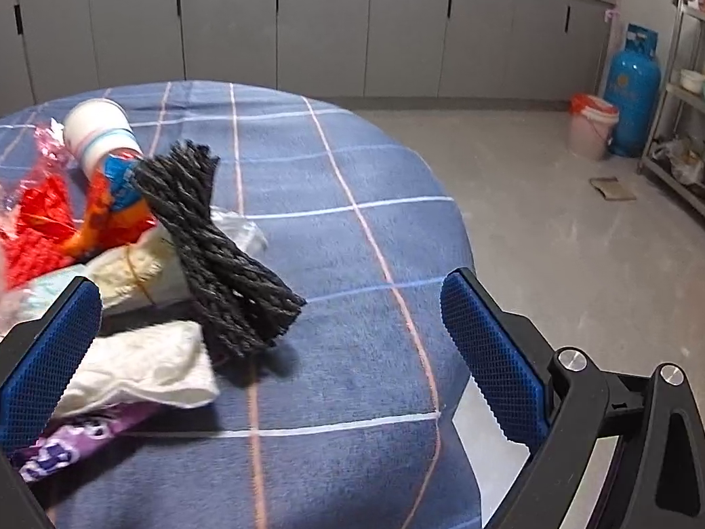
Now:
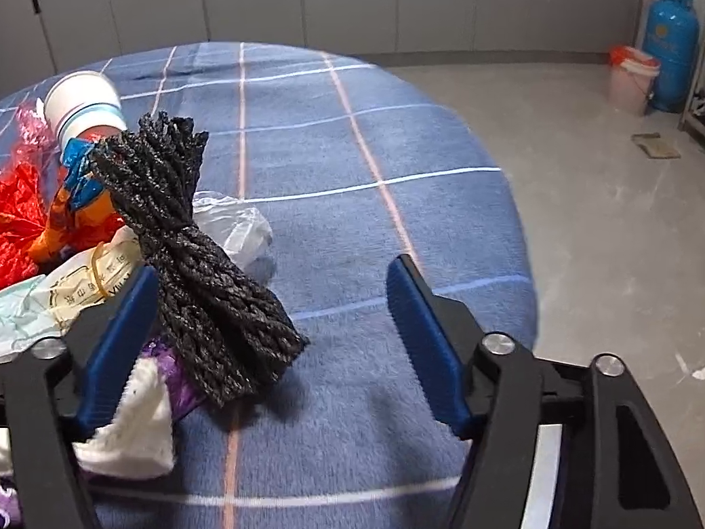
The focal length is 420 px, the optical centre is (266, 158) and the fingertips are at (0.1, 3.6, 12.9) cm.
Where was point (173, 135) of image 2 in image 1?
[197, 158]
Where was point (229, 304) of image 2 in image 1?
[246, 278]
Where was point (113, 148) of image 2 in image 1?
[148, 165]
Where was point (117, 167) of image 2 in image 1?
[153, 180]
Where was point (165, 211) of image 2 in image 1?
[194, 213]
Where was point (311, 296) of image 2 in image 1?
[303, 289]
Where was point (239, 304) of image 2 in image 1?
[253, 277]
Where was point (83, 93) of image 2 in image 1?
[102, 118]
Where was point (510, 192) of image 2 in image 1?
[460, 217]
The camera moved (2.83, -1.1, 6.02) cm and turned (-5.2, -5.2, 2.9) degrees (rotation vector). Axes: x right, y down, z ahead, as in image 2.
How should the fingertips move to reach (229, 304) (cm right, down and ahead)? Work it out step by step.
Same point in image 1: (246, 278)
Lens distortion: small
Without the rotation = (246, 278) rotated by (5.2, 5.2, -2.9) degrees = (289, 238)
Shift in y = 238 - 304 = -66 px
Pixels from centre = 238 - 158 = 80 px
Depth = (focal length · move down - pixels from centre · move ahead) / shift = (420 · (-1.1) - 80 · 6.02) / (-66) = (-462 - 481.6) / (-66) = -943.6 / (-66) = 14.3 cm
Right of the camera ≈ -1.3 cm
Down from the camera ≈ 5.2 cm
From the fingertips = (right, down, depth) - fingertips = (-1.3, 5.2, 14.3) - (0.1, 3.6, 12.9) = (-1.4, 1.6, 1.4) cm
Between the fingers? no
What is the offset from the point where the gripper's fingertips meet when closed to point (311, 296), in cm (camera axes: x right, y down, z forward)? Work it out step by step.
Same point in image 1: (303, 289)
Lens distortion: small
Without the rotation = (303, 289) rotated by (5.2, 5.2, -2.9) degrees = (346, 247)
Shift in y = 247 - 296 = -49 px
Pixels from centre = 247 - 158 = 89 px
Depth = (focal length · move down - pixels from centre · move ahead) / shift = (420 · (-1.1) - 89 · 6.02) / (-49) = (-462 - 535.78) / (-49) = -997.78 / (-49) = 20.4 cm
Right of the camera ≈ 2.3 cm
Down from the camera ≈ 7.0 cm
From the fingertips = (right, down, depth) - fingertips = (2.3, 7.0, 20.4) - (0.1, 3.6, 12.9) = (2.2, 3.4, 7.5) cm
Between the fingers? no
